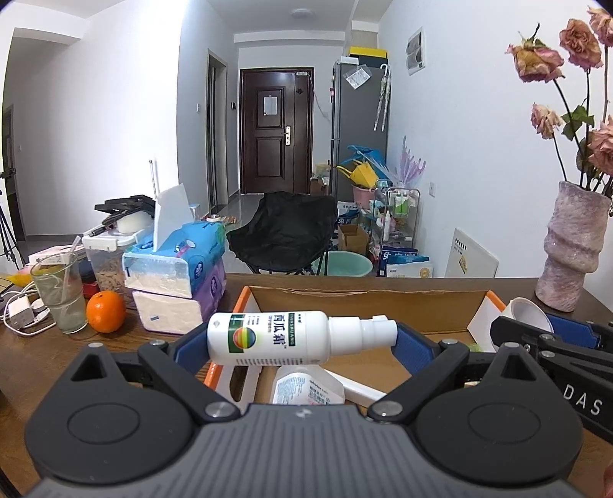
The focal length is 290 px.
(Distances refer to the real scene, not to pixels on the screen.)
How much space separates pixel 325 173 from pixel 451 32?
3.116m

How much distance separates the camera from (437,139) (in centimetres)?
155.4

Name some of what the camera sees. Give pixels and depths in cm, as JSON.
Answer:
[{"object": "black chair", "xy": [283, 233], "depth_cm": 166.0}, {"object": "open cardboard box", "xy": [364, 306], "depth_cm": 35.1}, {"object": "food container", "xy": [111, 249], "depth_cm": 34.0}, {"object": "white spray bottle", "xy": [276, 337], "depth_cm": 12.8}, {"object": "straw", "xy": [66, 271], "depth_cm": 31.5}]

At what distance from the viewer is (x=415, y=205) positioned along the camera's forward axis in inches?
72.40

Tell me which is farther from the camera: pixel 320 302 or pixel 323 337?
pixel 320 302

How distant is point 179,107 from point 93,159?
1.121m

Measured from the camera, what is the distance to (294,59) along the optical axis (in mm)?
3704

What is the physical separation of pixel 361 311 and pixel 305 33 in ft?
14.845

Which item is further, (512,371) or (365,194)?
(365,194)

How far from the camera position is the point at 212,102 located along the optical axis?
10.521 ft

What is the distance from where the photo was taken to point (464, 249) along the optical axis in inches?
49.59

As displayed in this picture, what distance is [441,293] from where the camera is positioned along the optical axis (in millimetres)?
343

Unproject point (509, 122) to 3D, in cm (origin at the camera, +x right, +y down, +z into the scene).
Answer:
(82.5, -53.6, 84.2)

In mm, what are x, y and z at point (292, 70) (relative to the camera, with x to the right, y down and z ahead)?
(-201, -2905, 3812)

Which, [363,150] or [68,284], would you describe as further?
[363,150]

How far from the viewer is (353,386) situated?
0.824 ft

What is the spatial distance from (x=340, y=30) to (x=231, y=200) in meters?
3.093

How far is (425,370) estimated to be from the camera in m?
0.076
